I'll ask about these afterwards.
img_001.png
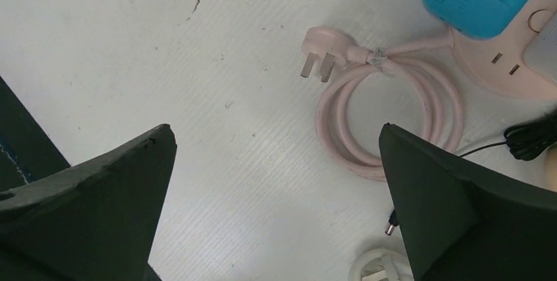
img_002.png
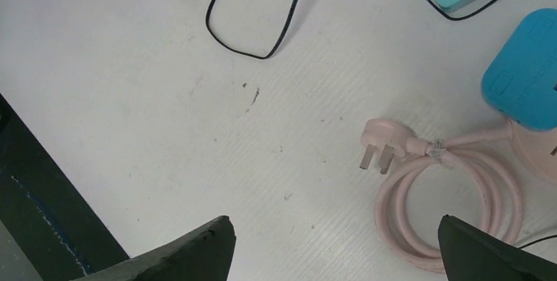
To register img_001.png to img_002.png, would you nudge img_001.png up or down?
Down
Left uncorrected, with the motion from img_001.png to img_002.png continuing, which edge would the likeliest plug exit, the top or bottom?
Bottom
